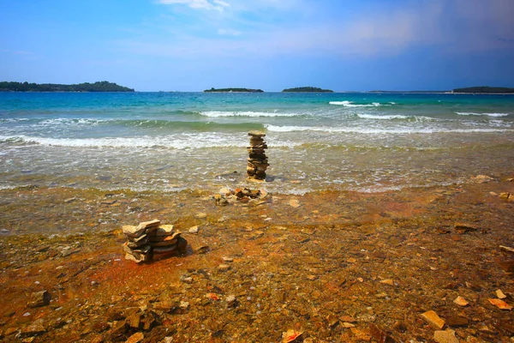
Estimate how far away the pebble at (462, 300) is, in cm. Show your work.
Endpoints: (455, 298), (467, 305)
Real size ≈ 15.9 cm
Apparent size = √((467 - 455)² + (305 - 298)²) = 14 px
Focal length ≈ 290 px
Distance = focal length · real size / apparent size = 290 · 15.9 / 14 = 329.4 cm
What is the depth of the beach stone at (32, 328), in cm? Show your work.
Endpoints: (18, 335), (45, 326)
Real size ≈ 29.3 cm
Apparent size = √((45 - 18)² + (335 - 326)²) = 28 px
Distance = focal length · real size / apparent size = 290 · 29.3 / 28 = 303.5 cm
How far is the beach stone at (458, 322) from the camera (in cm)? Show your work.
Endpoints: (445, 321), (468, 321)
Real size ≈ 23.4 cm
Apparent size = 468 - 445 = 23 px
Distance = focal length · real size / apparent size = 290 · 23.4 / 23 = 295.0 cm
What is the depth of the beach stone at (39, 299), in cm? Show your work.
Endpoints: (28, 302), (51, 297)
Real size ≈ 27.0 cm
Apparent size = √((51 - 28)² + (302 - 297)²) = 24 px
Distance = focal length · real size / apparent size = 290 · 27.0 / 24 = 326.2 cm
